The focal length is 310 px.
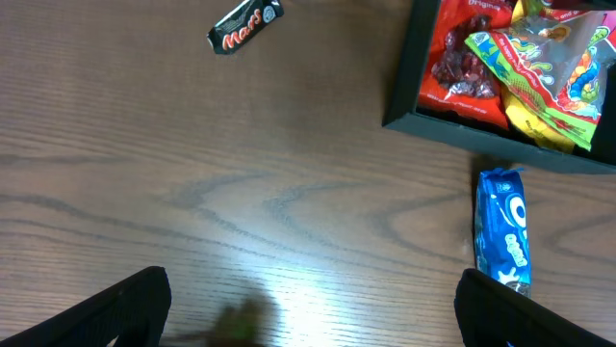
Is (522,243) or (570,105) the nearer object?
(570,105)

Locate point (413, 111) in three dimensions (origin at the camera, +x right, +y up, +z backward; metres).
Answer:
(0.084, 0.051, -0.256)

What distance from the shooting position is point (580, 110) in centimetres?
26.2

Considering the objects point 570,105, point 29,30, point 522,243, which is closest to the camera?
point 570,105

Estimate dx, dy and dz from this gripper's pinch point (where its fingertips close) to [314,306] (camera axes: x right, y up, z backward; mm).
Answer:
(5, -109, -238)

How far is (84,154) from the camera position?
1.057 ft

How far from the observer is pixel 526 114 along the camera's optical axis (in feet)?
0.936

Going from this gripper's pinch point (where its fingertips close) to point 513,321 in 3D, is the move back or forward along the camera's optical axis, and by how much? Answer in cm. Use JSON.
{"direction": "back", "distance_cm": 2.8}

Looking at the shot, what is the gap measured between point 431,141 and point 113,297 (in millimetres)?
324

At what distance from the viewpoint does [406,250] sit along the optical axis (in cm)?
33.7

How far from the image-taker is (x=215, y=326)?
329 mm

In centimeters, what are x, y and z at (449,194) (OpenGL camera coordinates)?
(15.0, -2.2, -33.8)

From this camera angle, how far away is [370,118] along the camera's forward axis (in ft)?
1.097

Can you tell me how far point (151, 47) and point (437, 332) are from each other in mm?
431

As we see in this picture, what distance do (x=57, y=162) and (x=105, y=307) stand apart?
1.100 feet

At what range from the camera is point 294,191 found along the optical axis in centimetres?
33.2

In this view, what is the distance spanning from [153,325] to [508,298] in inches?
3.67

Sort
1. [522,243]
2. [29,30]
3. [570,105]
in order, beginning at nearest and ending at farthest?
1. [570,105]
2. [522,243]
3. [29,30]

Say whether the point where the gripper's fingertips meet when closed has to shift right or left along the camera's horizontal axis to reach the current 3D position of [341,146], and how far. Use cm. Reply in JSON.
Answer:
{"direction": "right", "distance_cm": 3.4}

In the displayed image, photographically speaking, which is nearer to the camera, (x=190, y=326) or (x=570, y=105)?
(x=570, y=105)

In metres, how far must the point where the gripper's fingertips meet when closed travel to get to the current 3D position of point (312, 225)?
0.239

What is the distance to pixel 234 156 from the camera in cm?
32.9

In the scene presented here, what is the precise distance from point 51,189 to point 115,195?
0.215 ft

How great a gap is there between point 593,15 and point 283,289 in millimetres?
370

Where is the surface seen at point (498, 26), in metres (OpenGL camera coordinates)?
(0.180, 0.141, -0.296)

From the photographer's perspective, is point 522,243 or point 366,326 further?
point 366,326

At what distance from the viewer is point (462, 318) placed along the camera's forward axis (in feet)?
0.298
